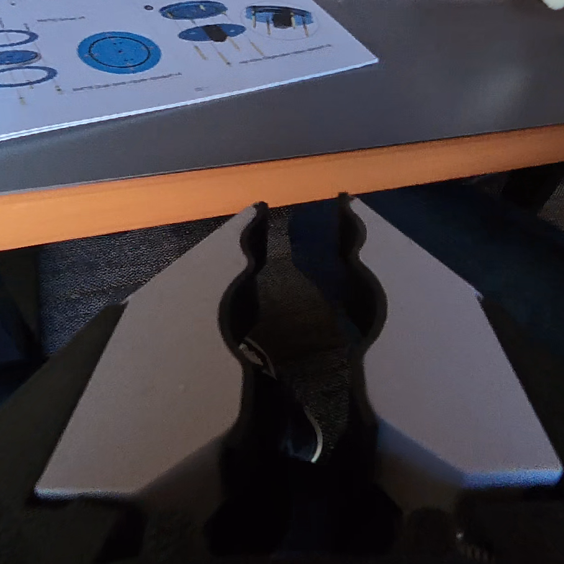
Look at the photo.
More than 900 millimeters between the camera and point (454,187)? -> No
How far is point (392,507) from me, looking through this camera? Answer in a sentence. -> Looking through the camera, point (392,507) is about 24.2 centimeters away.
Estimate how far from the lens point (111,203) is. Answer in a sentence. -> From the viewpoint of this photo, point (111,203) is 20.5 centimeters away.
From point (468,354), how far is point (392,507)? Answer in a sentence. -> Point (468,354) and point (392,507) sit about 18.6 centimeters from each other.
